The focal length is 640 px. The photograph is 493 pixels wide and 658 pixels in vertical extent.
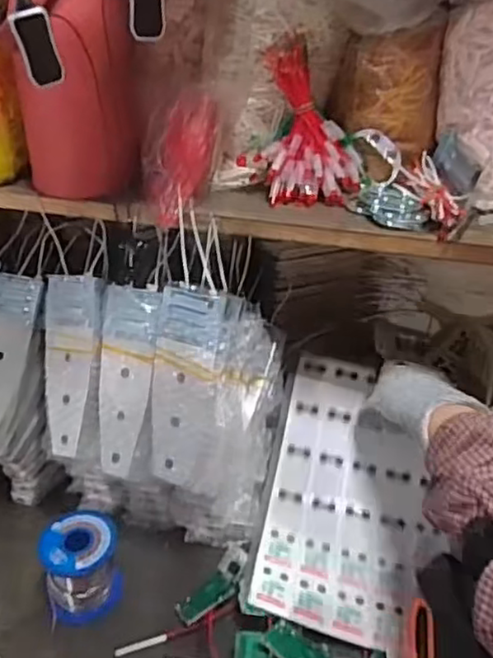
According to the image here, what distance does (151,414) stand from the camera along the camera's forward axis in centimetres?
53.8

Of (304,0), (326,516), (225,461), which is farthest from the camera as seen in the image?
(326,516)

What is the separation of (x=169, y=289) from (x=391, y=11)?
0.27 m

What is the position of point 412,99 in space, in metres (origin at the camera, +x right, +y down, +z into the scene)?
(0.134, -0.186, 0.502)

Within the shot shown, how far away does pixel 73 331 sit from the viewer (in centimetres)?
56.7

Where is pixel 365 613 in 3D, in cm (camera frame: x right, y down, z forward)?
(9.5, 22.5, 54.4)

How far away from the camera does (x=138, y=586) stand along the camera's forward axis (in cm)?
57.5

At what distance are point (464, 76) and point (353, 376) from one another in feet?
0.98

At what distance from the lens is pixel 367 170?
0.54 meters

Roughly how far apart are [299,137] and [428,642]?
37.4 centimetres

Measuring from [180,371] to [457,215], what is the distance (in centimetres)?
24.3

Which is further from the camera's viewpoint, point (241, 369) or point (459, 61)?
point (241, 369)

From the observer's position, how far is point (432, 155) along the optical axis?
51.8cm

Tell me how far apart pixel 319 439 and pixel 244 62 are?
0.36 meters

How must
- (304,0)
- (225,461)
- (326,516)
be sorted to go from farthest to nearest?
1. (326,516)
2. (225,461)
3. (304,0)

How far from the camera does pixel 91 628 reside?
54.3 centimetres

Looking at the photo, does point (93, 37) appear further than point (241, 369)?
No

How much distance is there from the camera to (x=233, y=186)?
0.55 metres

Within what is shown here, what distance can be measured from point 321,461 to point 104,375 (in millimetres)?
225

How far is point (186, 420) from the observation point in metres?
0.52

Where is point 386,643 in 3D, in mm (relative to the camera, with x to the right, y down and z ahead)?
(106, 238, 523)

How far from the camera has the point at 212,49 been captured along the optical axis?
528mm

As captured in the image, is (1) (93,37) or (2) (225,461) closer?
(1) (93,37)
